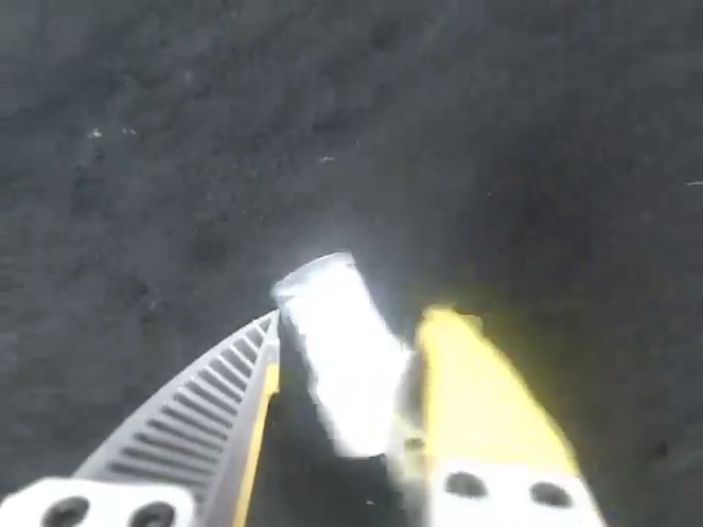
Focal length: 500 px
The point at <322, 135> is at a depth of 117 mm.
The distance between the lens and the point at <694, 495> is 148 mm.
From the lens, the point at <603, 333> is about 134 mm away.
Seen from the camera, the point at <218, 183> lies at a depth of 117 mm.
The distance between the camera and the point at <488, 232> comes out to 125 mm.
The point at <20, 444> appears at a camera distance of 123 mm.
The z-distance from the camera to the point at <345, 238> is 122 mm.
